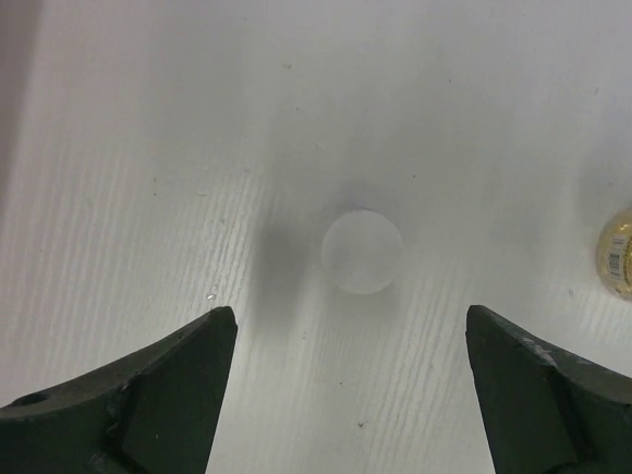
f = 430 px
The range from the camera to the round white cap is 8 in.
